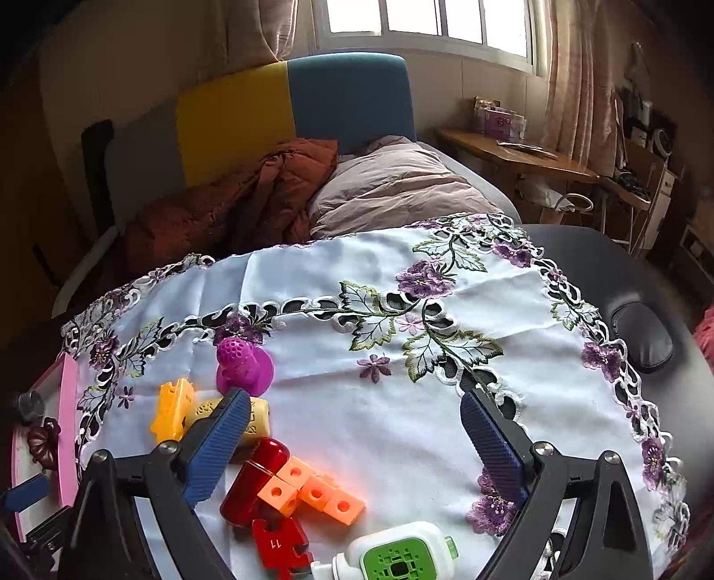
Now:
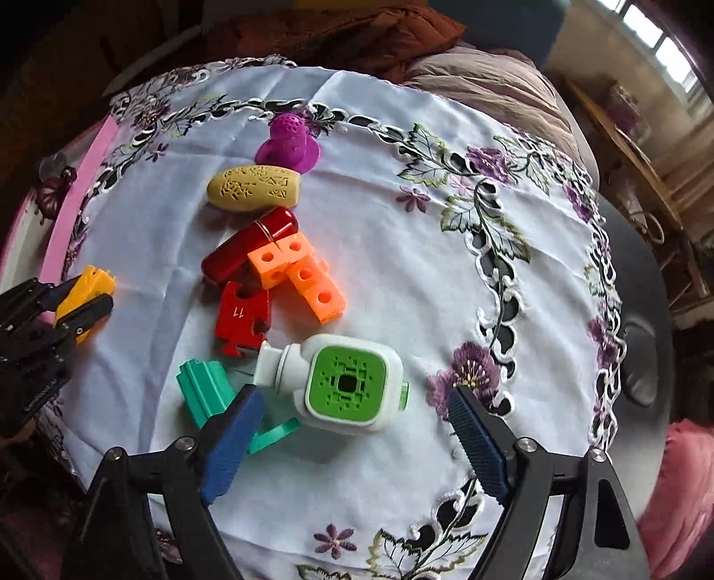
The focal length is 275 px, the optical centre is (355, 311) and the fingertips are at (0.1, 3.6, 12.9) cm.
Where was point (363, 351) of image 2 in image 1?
[399, 540]
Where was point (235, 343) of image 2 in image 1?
[286, 568]
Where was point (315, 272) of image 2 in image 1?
[324, 489]
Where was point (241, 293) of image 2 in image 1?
[270, 528]
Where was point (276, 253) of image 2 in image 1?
[281, 486]
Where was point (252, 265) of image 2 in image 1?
[266, 503]
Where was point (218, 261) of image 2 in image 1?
[234, 506]
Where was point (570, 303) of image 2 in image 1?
[555, 356]
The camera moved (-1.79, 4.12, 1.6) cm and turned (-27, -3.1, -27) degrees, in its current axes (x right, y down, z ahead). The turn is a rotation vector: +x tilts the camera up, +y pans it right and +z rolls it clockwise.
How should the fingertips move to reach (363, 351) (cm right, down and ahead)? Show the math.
In image 1: (399, 540)
Lens distortion: too large to triangulate
Estimated depth ≈ 13.5 cm
Right of the camera = (x − centre x) × depth ÷ focal length = (363 − 355) × 13.5 ÷ 275 = 0.4 cm
Down from the camera = (y − centre y) × depth ÷ focal length = (351 − 311) × 13.5 ÷ 275 = 2.0 cm
Offset = (right, down, depth) − fingertips = (0.4, 2.0, 13.5) − (0.1, 3.6, 12.9) = (0.3, -1.6, 0.6) cm
Would closing now pinch that exact spot? maybe
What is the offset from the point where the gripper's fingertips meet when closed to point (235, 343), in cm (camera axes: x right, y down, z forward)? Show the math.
In image 1: (286, 568)
Lens distortion: too large to triangulate
Estimated depth ≈ 15.2 cm
Right of the camera ≈ -7.1 cm
Down from the camera ≈ 1.9 cm
Offset = (right, down, depth) − fingertips = (-7.1, 1.9, 15.2) − (0.1, 3.6, 12.9) = (-7.2, -1.7, 2.3) cm
Would closing now pinch that exact spot? no
